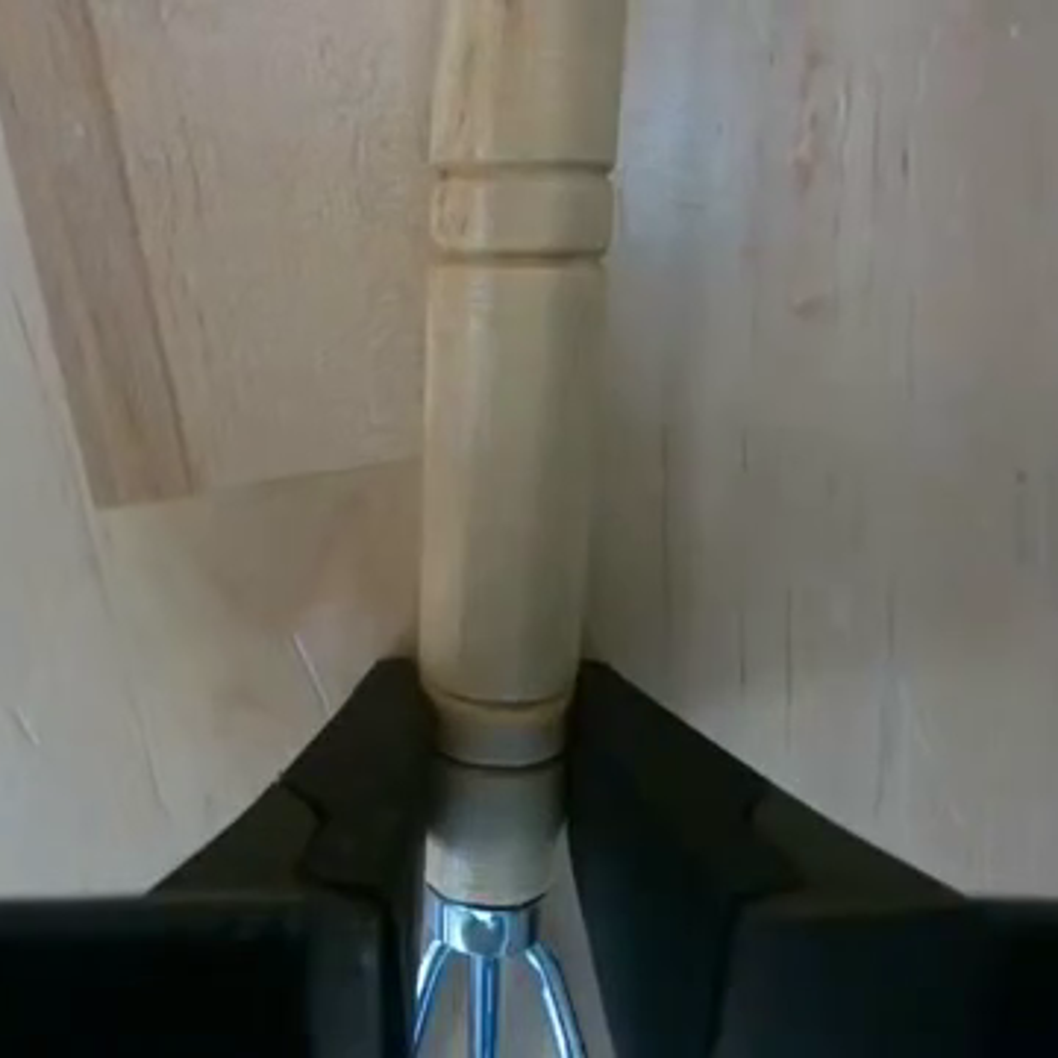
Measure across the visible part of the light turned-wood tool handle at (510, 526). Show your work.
True size ≈ 1.5 cm
Edge pixels: (422, 523), (589, 530)
Size in pixels = √((589 - 422)² + (530 - 523)²) = 167 px
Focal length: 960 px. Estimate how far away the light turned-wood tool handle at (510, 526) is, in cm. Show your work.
Depth = focal length · true size / size in pixels = 960 · 1.5 / 167 = 8.6 cm
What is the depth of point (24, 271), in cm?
8.4
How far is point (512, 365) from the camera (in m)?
0.082
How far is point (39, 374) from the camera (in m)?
0.086
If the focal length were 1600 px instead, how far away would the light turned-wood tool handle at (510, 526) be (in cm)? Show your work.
Depth = focal length · true size / size in pixels = 1600 · 1.5 / 167 = 14.4 cm
